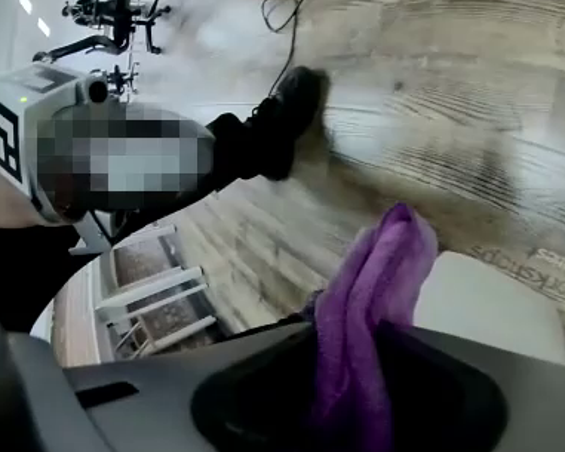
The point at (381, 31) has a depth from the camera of 0.275 metres.
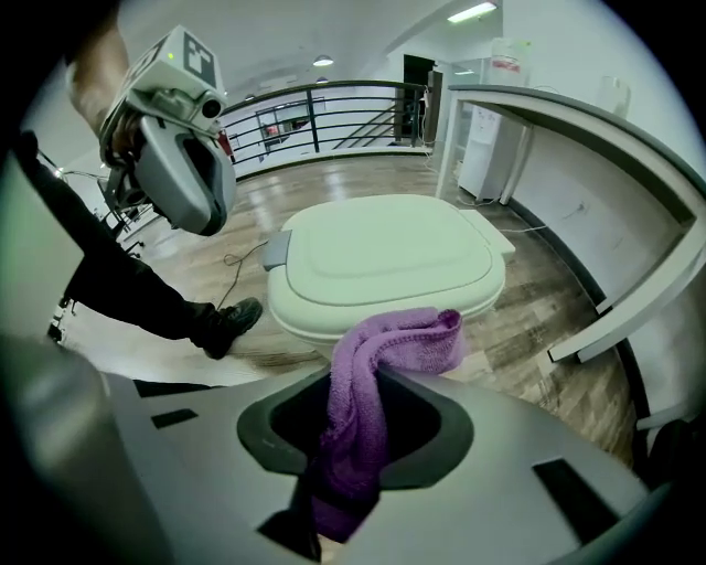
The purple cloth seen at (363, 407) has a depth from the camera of 0.084 metres.
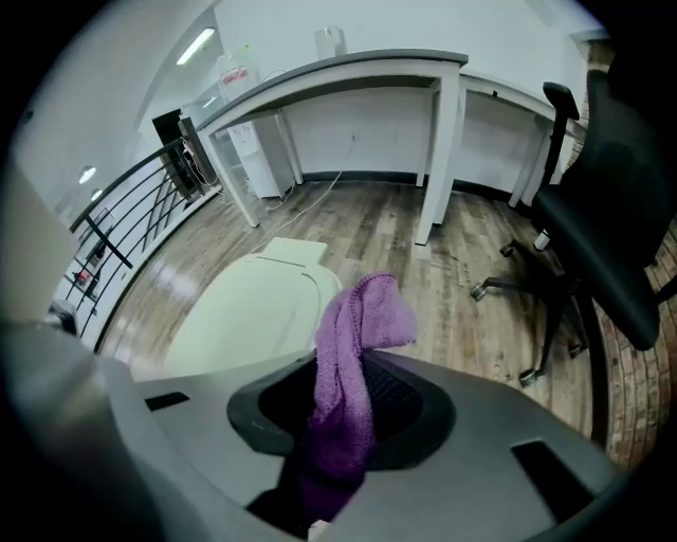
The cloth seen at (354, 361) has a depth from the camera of 0.090 metres.
